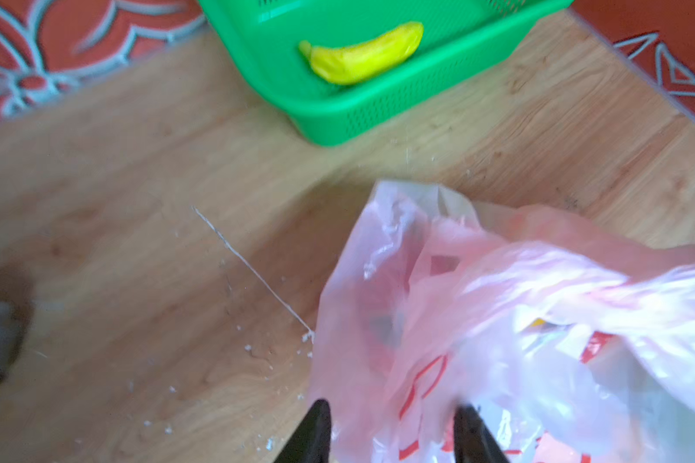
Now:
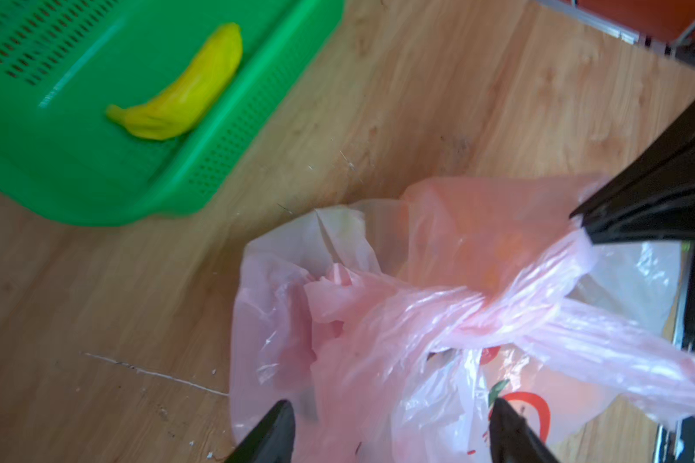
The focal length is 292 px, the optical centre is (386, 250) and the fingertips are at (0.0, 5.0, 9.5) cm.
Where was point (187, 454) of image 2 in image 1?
[230, 335]
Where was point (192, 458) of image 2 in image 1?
[233, 341]
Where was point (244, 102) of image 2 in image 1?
[409, 81]
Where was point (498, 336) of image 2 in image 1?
[628, 322]
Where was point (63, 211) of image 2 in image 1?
[258, 79]
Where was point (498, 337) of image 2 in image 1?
[626, 325]
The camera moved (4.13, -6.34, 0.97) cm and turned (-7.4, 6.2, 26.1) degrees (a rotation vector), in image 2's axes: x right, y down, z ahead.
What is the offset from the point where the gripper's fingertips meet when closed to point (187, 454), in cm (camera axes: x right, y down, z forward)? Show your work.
Match in image 1: (230, 335)
Lens distortion: small, but non-square pixels can throw off triangulation
Depth by eye: about 24.7 cm
Right of the camera: about -17.0 cm
Down from the camera: about 16.3 cm
Offset = (right, down, depth) - fingertips = (-17.0, 16.3, 24.7) - (0.0, 5.0, 9.5) = (-17.0, 11.3, 15.2) cm
Between the fingers? no
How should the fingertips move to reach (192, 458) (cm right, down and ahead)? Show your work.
Match in image 1: (233, 341)
Lens distortion: small, but non-square pixels can throw off triangulation
Depth by eye: about 24.7 cm
Right of the camera: about -16.5 cm
Down from the camera: about 16.6 cm
Offset = (right, down, depth) - fingertips = (-16.5, 16.6, 24.7) - (0.0, 5.0, 9.5) = (-16.5, 11.6, 15.2) cm
Between the fingers? no
